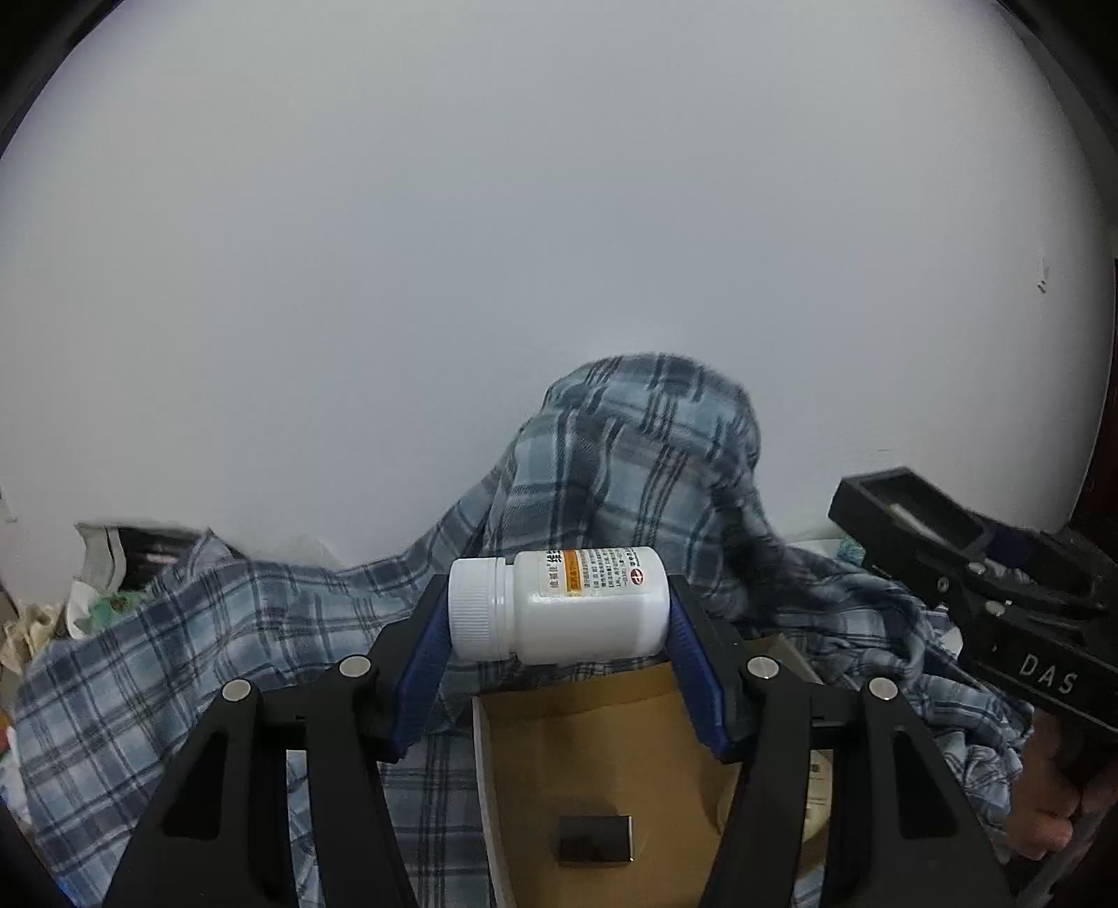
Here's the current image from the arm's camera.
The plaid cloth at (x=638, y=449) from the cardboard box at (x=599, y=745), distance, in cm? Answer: About 20.4cm.
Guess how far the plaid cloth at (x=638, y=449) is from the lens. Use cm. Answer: About 23.3cm.
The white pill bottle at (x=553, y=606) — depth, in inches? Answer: About 4.1in.
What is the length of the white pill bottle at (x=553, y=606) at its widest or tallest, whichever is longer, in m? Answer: About 0.056m.
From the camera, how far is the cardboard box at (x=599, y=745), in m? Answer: About 0.254m.
